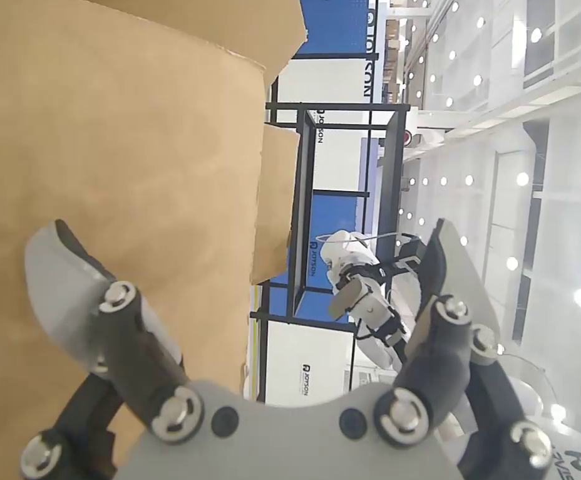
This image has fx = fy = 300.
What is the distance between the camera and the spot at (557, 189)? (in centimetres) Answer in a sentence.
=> The scene depth at the spot at (557, 189) is 401 cm.
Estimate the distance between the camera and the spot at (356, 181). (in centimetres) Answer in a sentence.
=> Seen from the camera, the spot at (356, 181) lies at a depth of 313 cm.
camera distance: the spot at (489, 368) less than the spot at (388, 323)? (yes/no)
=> yes
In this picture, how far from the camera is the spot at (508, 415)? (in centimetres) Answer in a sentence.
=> From the lens, the spot at (508, 415) is about 7 cm away.
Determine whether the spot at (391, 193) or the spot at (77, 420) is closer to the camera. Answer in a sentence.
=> Of the spot at (391, 193) and the spot at (77, 420), the one in front from the camera's view is the spot at (77, 420).
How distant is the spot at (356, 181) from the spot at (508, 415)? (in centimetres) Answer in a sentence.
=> The Euclidean distance from the spot at (508, 415) to the spot at (356, 181) measures 319 cm.
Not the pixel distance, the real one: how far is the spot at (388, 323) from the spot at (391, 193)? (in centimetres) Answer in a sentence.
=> The spot at (388, 323) and the spot at (391, 193) are 70 cm apart.
